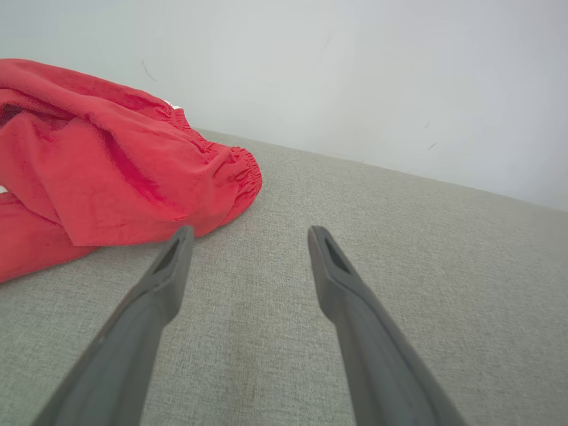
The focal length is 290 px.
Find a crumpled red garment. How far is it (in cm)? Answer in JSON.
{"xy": [94, 172], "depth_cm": 17.4}
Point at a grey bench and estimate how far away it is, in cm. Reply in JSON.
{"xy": [461, 284], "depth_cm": 24.2}
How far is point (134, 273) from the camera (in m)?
0.20
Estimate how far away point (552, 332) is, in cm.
22.0
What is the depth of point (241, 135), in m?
0.57
